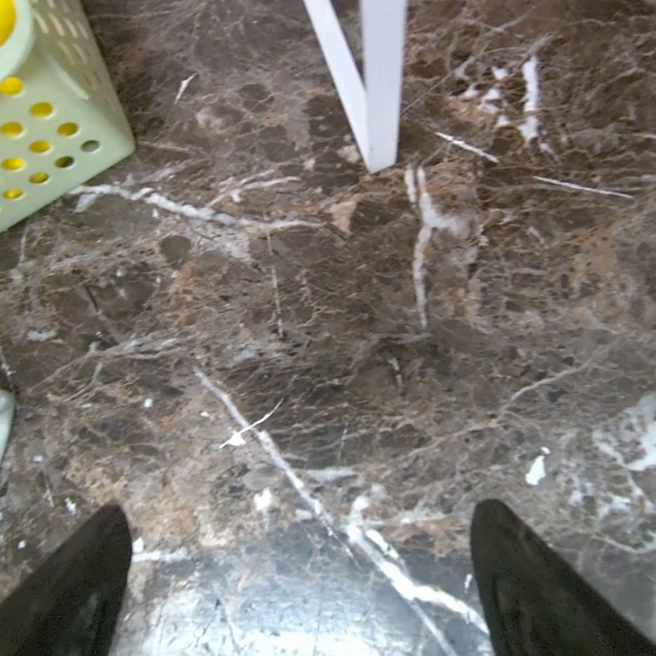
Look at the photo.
Tell me the gap between the fingertips and the green basket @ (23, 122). A rough figure will do. Answer: Roughly 18cm
